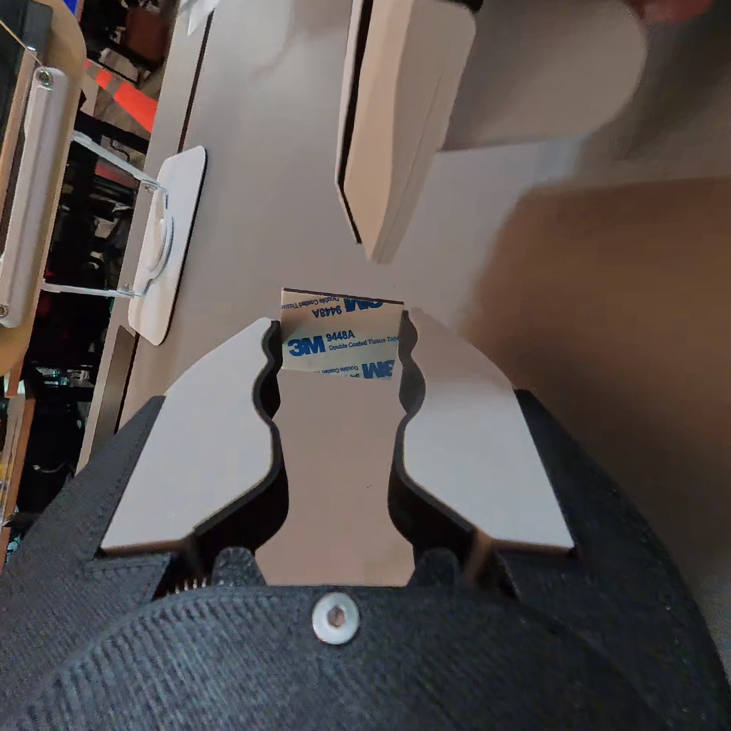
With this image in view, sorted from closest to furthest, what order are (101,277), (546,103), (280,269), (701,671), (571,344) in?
1. (701,671)
2. (546,103)
3. (571,344)
4. (280,269)
5. (101,277)

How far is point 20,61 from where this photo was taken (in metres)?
0.285

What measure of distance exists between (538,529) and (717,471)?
3.20 inches

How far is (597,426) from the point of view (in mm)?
134

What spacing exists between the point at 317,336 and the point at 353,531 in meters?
0.115

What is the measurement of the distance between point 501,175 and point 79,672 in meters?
0.190

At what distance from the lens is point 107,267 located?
11.508ft

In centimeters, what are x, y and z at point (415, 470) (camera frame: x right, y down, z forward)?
(0.9, 1.9, 7.5)

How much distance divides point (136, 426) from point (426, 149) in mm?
85

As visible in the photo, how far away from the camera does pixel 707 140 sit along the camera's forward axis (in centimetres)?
12.1

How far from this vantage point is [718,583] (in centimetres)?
11.2

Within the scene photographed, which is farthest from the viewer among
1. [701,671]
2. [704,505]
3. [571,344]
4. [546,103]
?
[571,344]

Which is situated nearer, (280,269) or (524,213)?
(524,213)

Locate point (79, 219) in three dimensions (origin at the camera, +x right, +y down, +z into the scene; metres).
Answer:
(-1.185, -0.608, 1.536)

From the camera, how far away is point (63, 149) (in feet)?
1.024

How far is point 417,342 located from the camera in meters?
0.111

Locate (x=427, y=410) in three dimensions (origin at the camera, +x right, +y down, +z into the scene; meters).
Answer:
(0.013, 0.010, 0.089)

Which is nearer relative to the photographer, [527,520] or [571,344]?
[527,520]

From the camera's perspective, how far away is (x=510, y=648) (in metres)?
0.050

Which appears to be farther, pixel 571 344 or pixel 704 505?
pixel 571 344

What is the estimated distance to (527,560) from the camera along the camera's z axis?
2.49 inches

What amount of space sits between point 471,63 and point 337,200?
0.171 metres

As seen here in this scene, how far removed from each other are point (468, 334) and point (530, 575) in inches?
4.67
